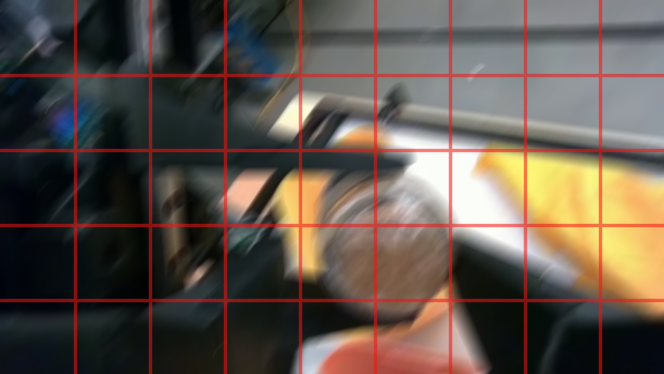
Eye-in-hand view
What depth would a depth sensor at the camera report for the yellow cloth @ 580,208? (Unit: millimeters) 397mm.
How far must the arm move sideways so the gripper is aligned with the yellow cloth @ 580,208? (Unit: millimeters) Right: 277mm.
